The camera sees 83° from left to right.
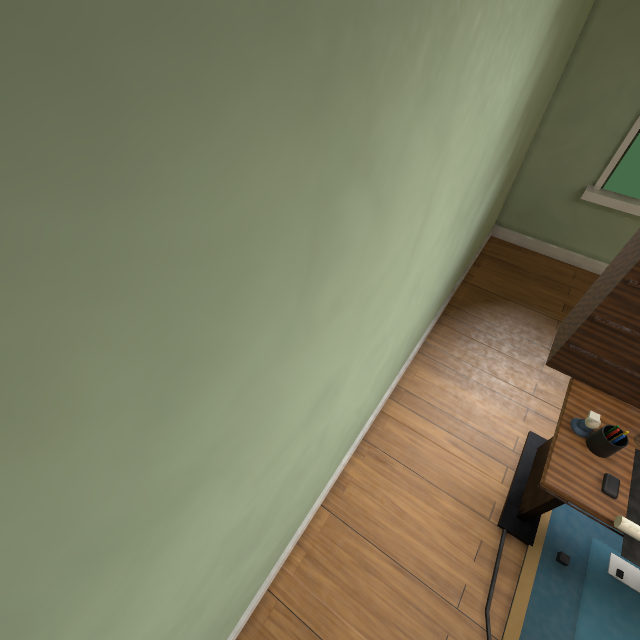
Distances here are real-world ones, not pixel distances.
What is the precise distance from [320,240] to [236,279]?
9.01 inches

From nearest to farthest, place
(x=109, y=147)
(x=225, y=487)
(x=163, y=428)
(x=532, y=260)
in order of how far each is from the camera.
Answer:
(x=109, y=147), (x=163, y=428), (x=225, y=487), (x=532, y=260)

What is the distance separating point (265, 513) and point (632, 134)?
12.282 feet

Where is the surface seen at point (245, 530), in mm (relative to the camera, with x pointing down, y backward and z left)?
(687, -1177, 243)

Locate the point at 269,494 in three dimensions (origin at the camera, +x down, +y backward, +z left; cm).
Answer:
(59.2, -122.4, 17.1)

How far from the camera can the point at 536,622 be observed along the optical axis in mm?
1905

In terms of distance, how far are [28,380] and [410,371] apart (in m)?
2.776

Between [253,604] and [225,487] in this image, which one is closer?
[225,487]

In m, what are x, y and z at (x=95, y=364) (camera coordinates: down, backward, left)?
(0.048, -0.391, 0.243)

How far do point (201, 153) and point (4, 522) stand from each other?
44.6cm

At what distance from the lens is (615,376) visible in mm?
1861

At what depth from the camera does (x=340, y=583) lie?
2.019m

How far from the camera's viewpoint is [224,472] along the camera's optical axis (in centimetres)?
81.8

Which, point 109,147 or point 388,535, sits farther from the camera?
point 388,535

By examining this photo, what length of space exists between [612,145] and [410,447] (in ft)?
9.775

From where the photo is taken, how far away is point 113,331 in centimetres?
39.1

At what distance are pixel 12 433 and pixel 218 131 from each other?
36.6cm

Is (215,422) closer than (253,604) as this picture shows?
Yes

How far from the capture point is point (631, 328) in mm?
1658

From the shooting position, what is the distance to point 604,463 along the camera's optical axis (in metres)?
1.722

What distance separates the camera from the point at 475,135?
4.509 feet

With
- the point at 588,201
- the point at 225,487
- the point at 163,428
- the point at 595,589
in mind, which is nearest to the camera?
the point at 163,428

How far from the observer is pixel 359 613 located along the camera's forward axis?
1937 mm
